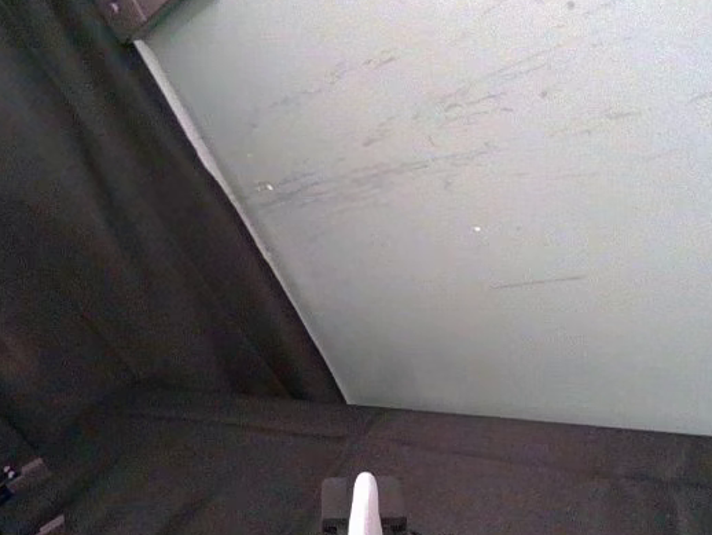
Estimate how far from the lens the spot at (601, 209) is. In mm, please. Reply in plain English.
Looking through the camera, the spot at (601, 209) is about 630 millimeters away.
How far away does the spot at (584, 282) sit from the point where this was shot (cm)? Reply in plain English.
The spot at (584, 282) sits 68.8 centimeters from the camera.
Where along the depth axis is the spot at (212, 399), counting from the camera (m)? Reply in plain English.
The camera is separated from the spot at (212, 399) by 0.704 meters.
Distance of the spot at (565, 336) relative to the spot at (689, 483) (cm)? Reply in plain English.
Measured in 3D, the distance from the spot at (689, 483) to the spot at (565, 336) is 42.7 centimeters.
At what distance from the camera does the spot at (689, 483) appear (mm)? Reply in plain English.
The spot at (689, 483) appears at a camera distance of 327 millimeters.
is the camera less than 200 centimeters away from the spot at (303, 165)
Yes.
